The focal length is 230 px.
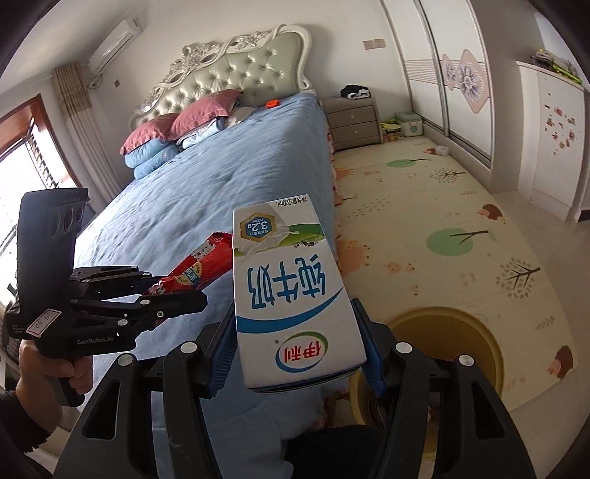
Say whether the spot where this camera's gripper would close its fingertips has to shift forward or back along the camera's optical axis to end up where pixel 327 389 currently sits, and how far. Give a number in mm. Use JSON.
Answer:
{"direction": "forward", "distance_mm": 142}

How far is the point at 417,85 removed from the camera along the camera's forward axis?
1.299m

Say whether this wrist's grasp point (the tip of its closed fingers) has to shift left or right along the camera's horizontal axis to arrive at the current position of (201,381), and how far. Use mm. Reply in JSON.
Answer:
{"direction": "left", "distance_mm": 33}

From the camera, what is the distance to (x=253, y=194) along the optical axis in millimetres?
367

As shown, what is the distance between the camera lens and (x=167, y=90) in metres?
1.618

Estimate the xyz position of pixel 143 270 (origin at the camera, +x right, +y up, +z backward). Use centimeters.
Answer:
(-23.6, -3.6, -29.8)

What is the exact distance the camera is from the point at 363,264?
831 mm

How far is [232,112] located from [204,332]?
70.94 inches

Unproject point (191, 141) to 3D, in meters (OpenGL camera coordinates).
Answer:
(-0.829, 0.864, -1.555)

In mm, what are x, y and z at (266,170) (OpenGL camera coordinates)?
(-56, 158, -442)

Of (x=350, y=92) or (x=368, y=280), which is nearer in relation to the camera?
(x=368, y=280)

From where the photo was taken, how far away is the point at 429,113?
133.1 cm

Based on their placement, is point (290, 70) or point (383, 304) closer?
point (383, 304)

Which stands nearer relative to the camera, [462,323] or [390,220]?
[462,323]

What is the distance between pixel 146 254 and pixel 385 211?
3.215ft

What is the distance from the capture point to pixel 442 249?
2.427 feet

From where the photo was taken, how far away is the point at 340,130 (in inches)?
62.41

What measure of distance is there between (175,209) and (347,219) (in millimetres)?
791

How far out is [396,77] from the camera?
4.762ft

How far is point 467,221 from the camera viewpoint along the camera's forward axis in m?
0.780

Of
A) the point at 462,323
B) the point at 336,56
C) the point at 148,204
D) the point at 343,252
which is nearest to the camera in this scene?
the point at 462,323

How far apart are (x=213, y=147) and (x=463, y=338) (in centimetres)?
109.9

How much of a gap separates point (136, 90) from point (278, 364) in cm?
295.5

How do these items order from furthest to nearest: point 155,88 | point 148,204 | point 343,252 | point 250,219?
point 155,88 > point 343,252 > point 148,204 > point 250,219

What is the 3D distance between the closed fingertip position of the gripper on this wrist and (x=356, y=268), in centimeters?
73.5

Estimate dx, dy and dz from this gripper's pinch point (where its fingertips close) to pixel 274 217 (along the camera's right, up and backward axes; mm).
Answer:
(-13, 54, -4)

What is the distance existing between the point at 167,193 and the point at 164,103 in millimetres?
1948
